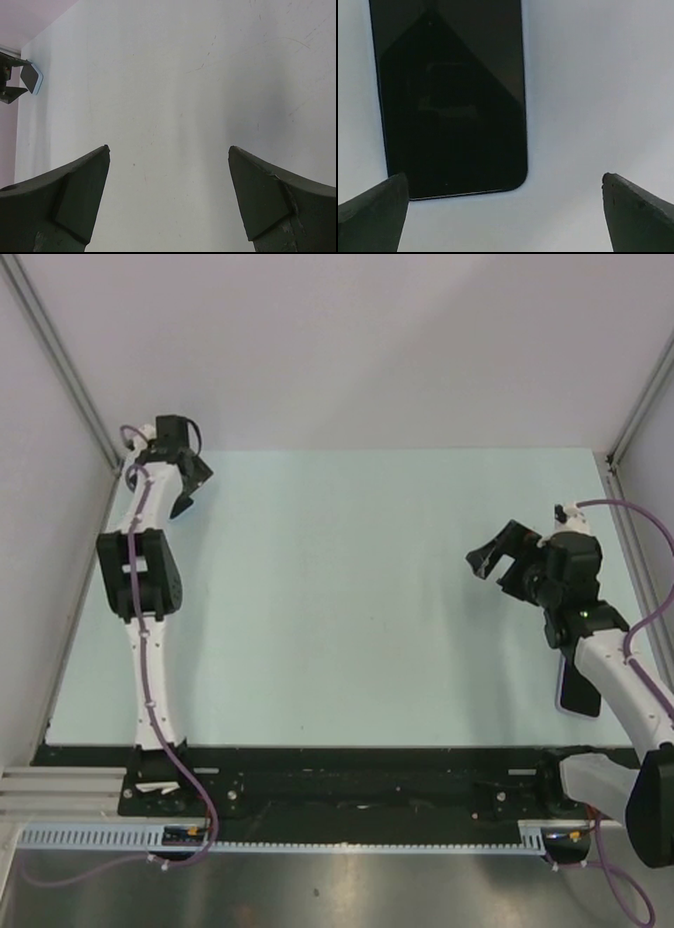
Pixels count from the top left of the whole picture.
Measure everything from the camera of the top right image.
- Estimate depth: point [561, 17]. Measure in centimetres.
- Close to 17.6 centimetres.
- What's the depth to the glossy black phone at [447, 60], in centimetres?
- Approximately 16.7 centimetres.
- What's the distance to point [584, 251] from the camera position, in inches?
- Its depth is about 7.6 inches.
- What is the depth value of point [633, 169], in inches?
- About 7.6 inches.
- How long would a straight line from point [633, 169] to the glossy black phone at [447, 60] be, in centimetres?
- Roughly 11.7 centimetres in a straight line.
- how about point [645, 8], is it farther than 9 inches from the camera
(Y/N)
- N
